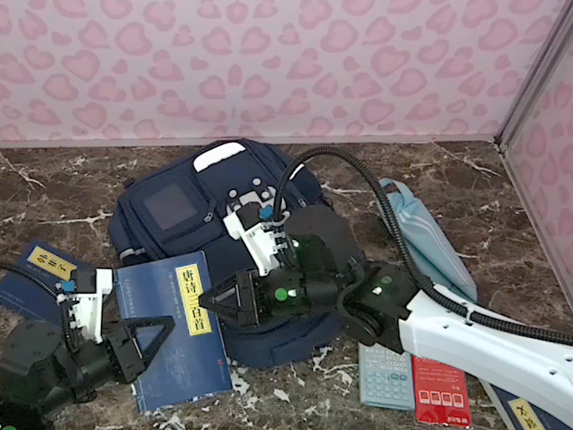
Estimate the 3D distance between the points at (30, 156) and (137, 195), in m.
0.30
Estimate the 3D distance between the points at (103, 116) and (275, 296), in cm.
68.0
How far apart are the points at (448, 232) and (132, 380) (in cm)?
68.4
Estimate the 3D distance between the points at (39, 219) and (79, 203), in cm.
8.3
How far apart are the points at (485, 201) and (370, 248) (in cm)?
27.3
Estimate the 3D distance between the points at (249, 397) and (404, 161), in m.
0.61
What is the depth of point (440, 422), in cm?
85.7
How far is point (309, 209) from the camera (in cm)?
64.8
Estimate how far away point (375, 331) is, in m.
0.58
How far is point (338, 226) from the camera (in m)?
0.60
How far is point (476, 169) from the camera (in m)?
1.18
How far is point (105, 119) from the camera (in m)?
1.22
